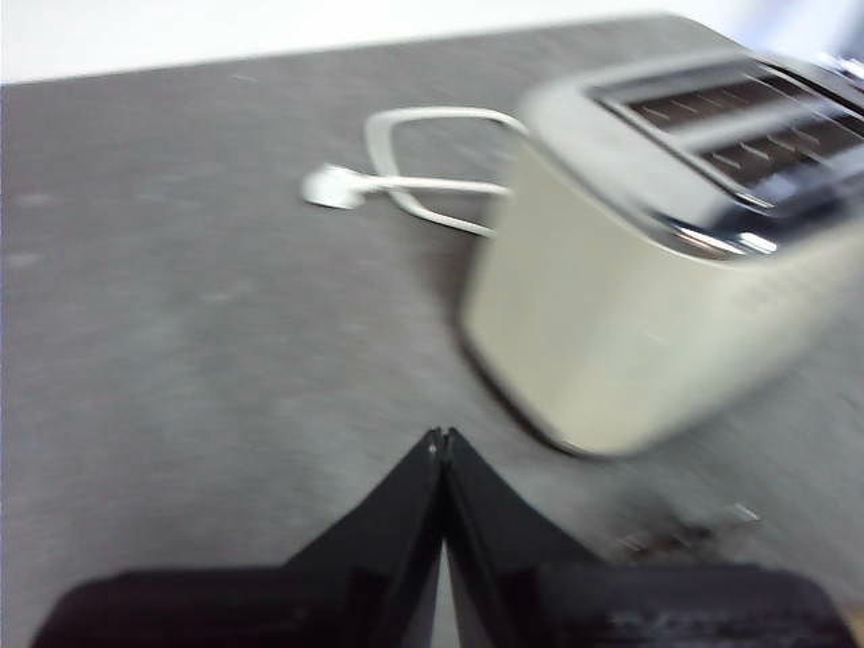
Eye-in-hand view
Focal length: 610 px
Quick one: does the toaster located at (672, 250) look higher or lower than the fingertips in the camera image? Higher
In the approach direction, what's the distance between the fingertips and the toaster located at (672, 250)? Roughly 5.5 in
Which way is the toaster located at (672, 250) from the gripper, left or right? Right
